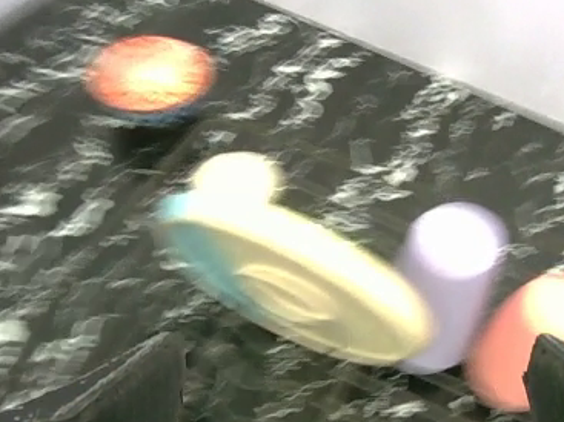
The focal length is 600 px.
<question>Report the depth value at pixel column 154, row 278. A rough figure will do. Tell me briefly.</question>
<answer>Looks like 558 millimeters.</answer>
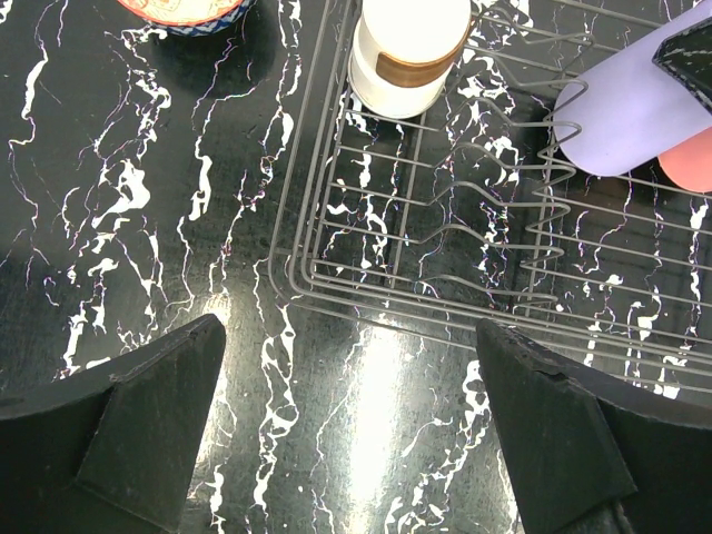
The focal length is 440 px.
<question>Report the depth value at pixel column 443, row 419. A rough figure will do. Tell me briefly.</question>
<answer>Looks like 351 millimeters.</answer>
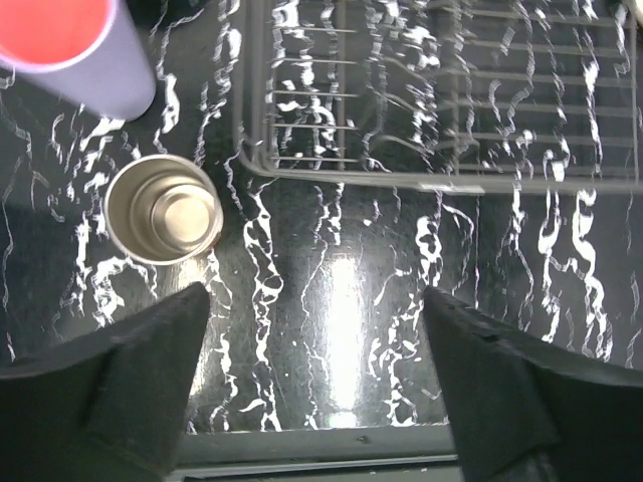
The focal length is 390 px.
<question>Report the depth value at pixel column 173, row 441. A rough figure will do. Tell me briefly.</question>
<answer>Looks like 114 millimeters.</answer>
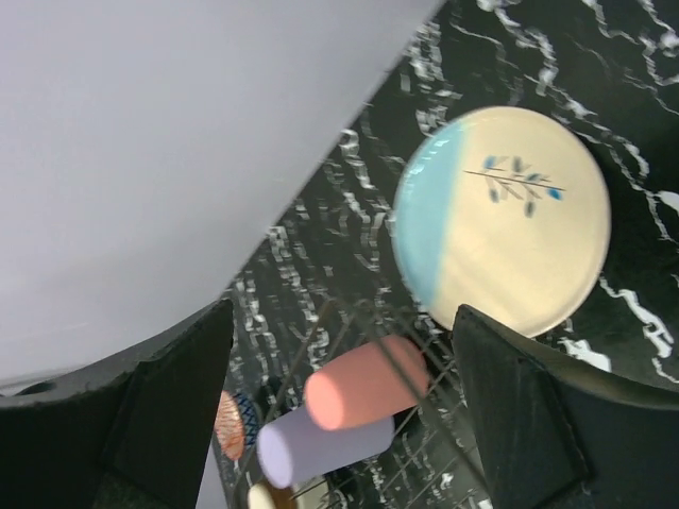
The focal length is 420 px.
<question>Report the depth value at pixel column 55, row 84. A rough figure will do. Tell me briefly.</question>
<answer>Looks like 343 millimeters.</answer>
